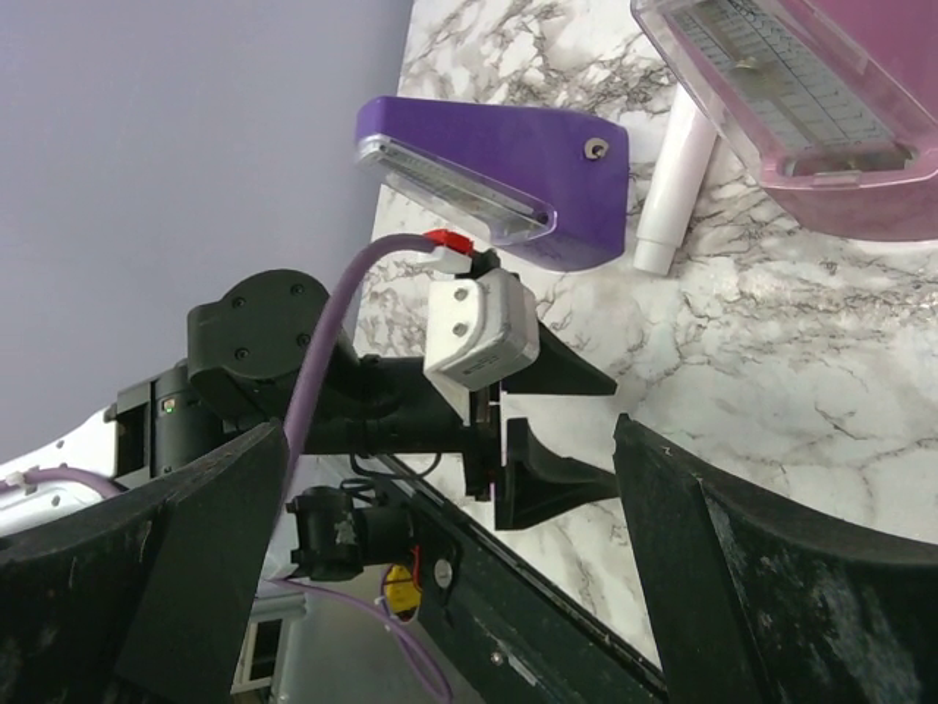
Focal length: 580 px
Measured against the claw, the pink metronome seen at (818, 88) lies right.
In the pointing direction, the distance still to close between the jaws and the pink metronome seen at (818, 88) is 13 centimetres.
